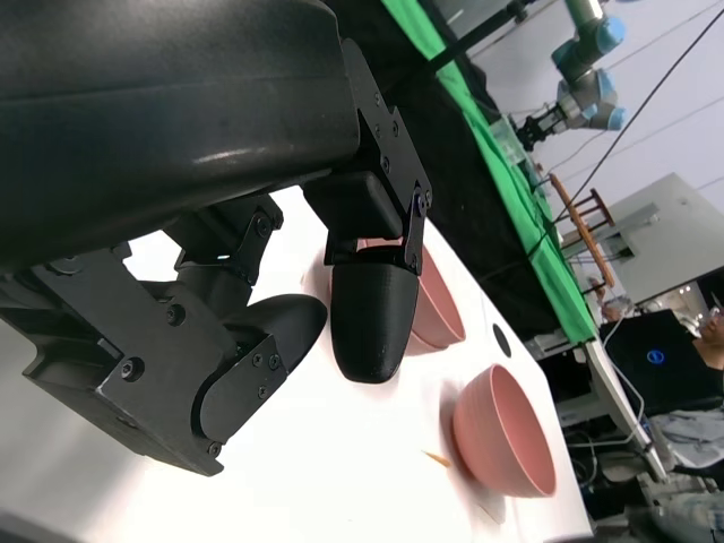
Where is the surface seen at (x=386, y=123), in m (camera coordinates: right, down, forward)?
(0.005, -0.040, 0.122)

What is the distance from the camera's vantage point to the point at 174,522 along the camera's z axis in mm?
173

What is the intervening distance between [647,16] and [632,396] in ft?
5.23

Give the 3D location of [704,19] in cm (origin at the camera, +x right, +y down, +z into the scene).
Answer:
(141.2, -106.0, 186.9)

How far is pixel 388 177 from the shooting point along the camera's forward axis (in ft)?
0.41

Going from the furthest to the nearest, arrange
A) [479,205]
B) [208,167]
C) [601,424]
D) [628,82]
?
[628,82]
[601,424]
[479,205]
[208,167]

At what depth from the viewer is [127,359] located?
0.08m

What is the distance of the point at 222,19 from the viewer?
0.236ft

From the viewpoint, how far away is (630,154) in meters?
2.19

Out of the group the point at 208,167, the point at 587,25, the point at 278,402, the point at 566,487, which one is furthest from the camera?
the point at 587,25

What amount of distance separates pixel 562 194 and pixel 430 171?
1.692ft

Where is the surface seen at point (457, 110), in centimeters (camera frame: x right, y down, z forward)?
(20.0, -36.2, 100.3)

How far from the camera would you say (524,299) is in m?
1.15

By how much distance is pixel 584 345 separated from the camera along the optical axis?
4.326 feet

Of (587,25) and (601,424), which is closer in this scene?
(587,25)

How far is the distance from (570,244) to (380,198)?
5.250 feet

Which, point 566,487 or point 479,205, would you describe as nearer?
point 566,487

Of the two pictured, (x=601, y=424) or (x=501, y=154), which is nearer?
(x=501, y=154)

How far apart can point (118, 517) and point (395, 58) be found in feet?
3.21

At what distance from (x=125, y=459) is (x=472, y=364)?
447 mm

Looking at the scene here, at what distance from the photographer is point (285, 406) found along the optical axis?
25.4 cm

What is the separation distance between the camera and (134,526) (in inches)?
6.32

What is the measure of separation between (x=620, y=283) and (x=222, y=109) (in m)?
1.76
